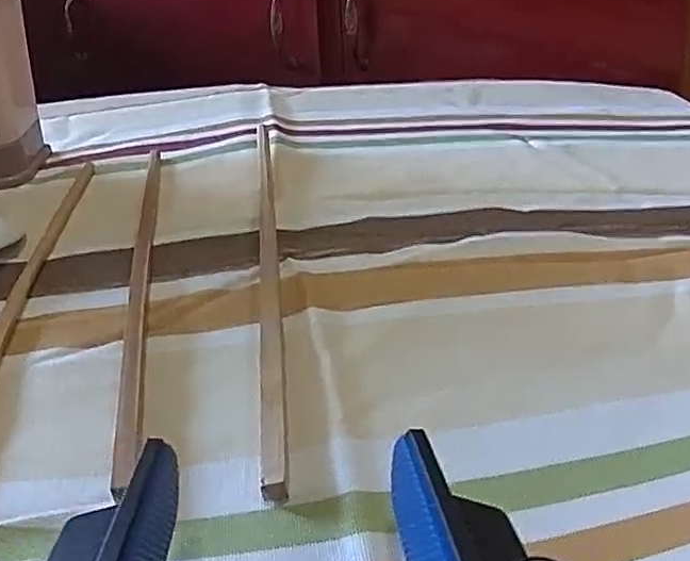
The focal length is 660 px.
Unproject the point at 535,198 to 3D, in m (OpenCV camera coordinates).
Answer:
(0.086, -0.037, 0.285)

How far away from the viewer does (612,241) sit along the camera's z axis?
0.819ft

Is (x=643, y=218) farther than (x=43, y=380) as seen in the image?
Yes

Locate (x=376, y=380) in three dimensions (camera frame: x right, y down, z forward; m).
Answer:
(0.009, 0.028, 0.180)

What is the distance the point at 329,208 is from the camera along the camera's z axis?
0.275m

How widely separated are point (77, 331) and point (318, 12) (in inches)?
20.98

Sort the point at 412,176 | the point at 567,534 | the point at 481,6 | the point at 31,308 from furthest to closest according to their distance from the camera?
the point at 481,6 → the point at 412,176 → the point at 31,308 → the point at 567,534

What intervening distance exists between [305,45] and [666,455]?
1.970ft

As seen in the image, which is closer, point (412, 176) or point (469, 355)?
point (469, 355)

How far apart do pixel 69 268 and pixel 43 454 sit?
0.103 metres

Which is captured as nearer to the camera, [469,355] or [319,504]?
[319,504]

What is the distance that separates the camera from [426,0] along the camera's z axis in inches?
23.71

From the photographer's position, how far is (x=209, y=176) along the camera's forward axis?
0.310 metres

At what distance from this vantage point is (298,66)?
677 millimetres

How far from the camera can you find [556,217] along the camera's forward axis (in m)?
0.268

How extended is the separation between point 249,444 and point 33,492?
0.057 meters

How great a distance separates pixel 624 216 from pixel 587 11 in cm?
36.9

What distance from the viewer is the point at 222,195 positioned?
0.291m

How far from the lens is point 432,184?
29.9 centimetres

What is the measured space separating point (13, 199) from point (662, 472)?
1.021ft

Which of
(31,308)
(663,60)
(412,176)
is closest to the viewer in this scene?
(31,308)

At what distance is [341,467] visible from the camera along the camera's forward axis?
0.152 meters

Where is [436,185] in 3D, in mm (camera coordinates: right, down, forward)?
(42, -43, 296)
